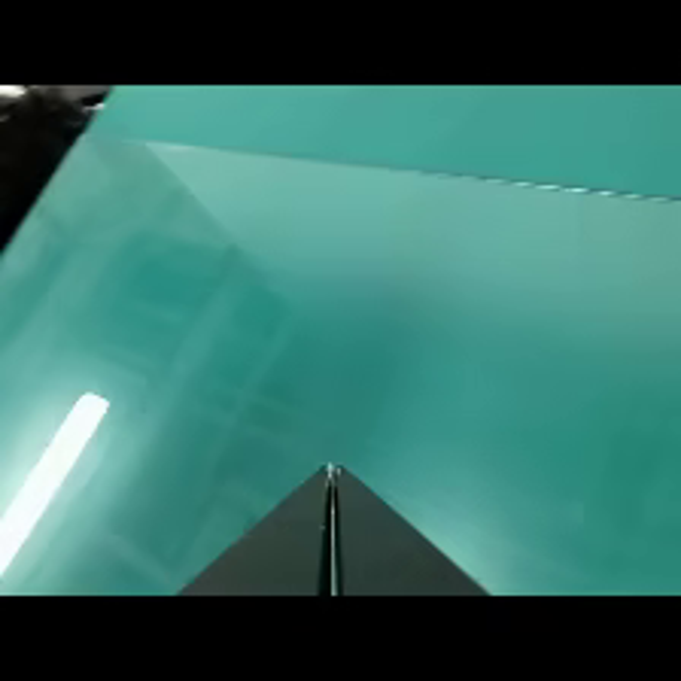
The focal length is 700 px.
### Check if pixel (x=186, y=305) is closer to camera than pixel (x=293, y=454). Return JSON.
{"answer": false}

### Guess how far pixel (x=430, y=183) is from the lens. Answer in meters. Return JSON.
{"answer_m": 0.666}

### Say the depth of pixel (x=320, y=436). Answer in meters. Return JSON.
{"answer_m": 0.594}

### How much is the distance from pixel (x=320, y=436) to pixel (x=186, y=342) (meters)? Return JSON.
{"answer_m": 0.198}

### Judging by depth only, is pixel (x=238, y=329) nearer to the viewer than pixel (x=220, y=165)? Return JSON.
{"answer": true}

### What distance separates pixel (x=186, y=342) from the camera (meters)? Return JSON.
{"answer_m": 0.713}

